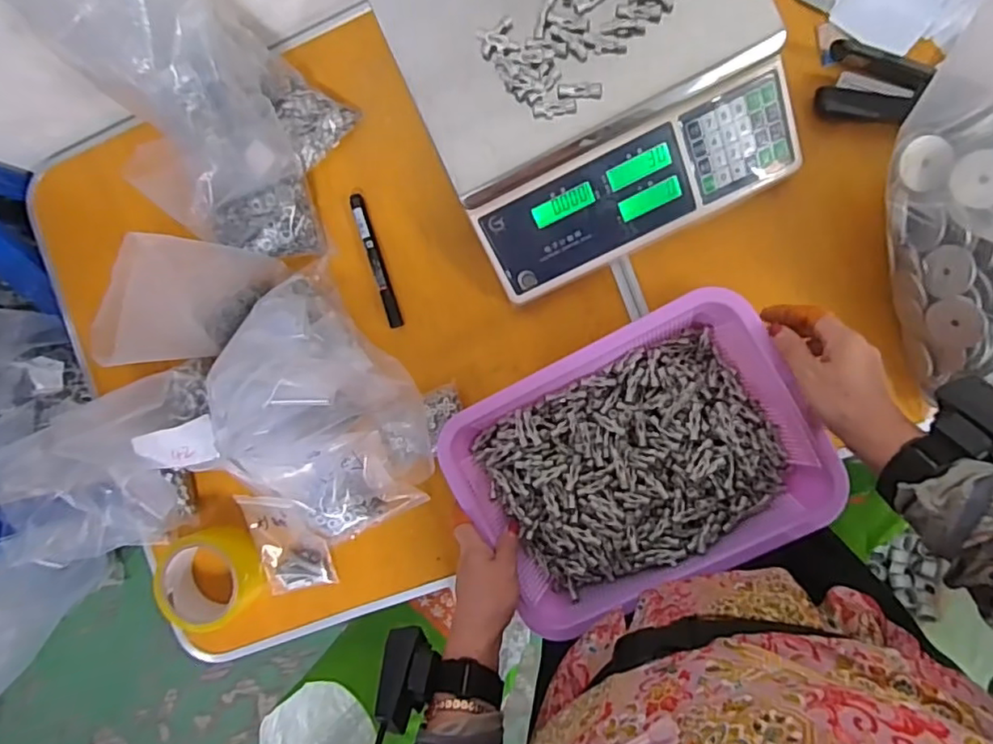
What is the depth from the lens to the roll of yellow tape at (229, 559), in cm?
62.6
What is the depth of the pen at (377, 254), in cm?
62.1
